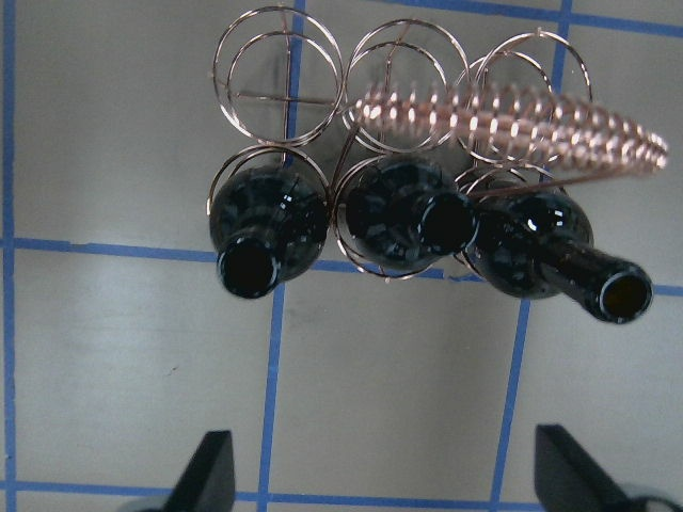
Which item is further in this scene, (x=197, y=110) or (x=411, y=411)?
(x=411, y=411)

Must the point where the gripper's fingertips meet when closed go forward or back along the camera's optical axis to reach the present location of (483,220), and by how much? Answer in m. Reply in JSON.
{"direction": "forward", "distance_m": 0.162}

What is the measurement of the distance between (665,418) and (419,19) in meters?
0.471

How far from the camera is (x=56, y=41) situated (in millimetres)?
420

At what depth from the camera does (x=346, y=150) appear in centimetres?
44.6

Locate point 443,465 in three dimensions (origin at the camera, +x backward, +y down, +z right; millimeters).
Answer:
(-504, 218, 98)

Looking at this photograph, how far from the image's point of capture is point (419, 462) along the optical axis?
502 millimetres

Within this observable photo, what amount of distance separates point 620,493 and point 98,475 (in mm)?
510

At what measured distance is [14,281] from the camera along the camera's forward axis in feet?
1.475

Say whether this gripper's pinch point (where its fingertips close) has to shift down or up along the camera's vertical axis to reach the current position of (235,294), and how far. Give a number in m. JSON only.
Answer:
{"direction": "up", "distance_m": 0.042}

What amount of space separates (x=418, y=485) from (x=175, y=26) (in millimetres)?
495

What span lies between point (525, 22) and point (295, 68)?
21.1cm

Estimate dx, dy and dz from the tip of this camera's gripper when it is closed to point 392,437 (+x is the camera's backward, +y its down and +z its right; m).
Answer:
(-0.336, 0.126, 0.034)

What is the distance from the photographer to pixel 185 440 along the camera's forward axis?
1.585ft

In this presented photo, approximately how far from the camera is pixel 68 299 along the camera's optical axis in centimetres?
45.5

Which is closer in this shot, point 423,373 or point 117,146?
point 117,146

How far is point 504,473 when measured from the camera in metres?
0.509

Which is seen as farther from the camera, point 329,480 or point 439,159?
point 329,480

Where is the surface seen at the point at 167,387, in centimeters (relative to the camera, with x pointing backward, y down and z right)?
(-47.4, 13.0, -17.4)

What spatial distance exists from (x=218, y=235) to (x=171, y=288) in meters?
0.195

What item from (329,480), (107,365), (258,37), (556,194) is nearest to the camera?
(556,194)

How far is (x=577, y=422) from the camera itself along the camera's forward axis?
0.506 metres

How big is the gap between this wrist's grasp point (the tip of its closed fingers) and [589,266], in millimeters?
135

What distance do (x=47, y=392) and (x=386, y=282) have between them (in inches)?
13.37

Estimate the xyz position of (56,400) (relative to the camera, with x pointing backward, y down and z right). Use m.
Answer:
(-0.469, 0.141, -0.279)

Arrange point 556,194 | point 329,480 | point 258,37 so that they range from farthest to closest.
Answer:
point 329,480 > point 258,37 > point 556,194

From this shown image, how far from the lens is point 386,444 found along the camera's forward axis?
0.496 meters
